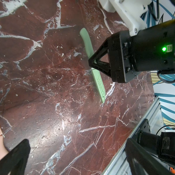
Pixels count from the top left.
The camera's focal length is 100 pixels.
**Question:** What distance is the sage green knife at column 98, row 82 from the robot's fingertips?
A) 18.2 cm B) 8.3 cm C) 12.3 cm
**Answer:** A

